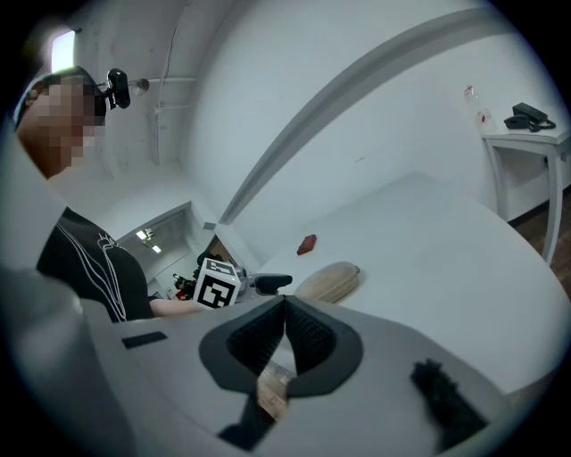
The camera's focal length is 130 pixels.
**Compute the depth of the point at (180, 244) in camera coordinates. [mm] No need to be exact.**
3366 mm

**Which one is deeper in the image, the point at (318, 167) or the point at (276, 112)?**
The point at (318, 167)

**how about the point at (322, 170), is it farther than 1500 mm from the camera
Return a boolean.**
False

**camera distance: the point at (192, 207) less than the point at (245, 197)? Return a boolean.**
False

**Length of the straight line joining the point at (330, 236) and the point at (276, 112)? [mm] No need to be exact.**
772 mm

**camera to the point at (330, 236) distance pls
[mm] No need to be exact.**
556 mm

